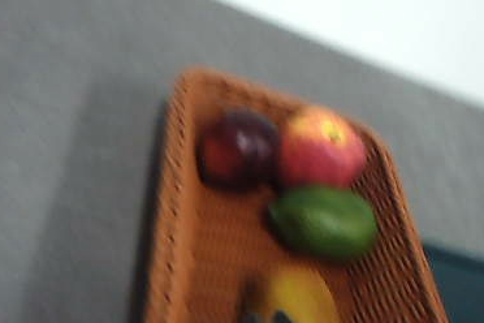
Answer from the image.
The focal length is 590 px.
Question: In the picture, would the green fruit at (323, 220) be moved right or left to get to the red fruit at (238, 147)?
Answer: left

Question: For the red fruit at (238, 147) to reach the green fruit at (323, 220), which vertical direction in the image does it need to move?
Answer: down

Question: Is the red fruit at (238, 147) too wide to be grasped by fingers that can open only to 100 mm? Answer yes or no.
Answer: no

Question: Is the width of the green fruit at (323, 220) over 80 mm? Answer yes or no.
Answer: no

